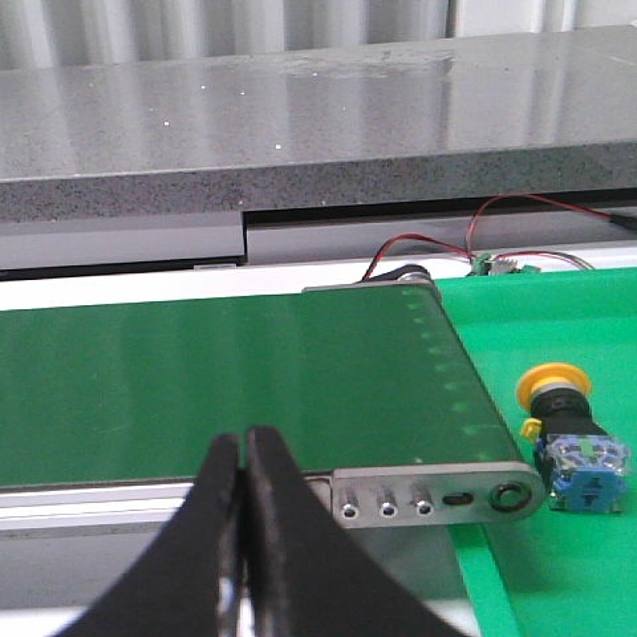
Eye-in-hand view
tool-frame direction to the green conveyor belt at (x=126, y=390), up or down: down
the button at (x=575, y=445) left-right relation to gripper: right
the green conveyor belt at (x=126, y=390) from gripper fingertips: 20.4 centimeters
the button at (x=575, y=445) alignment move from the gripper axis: 15.7 centimeters right; 10.4 centimeters down
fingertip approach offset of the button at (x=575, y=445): 17.6 centimeters
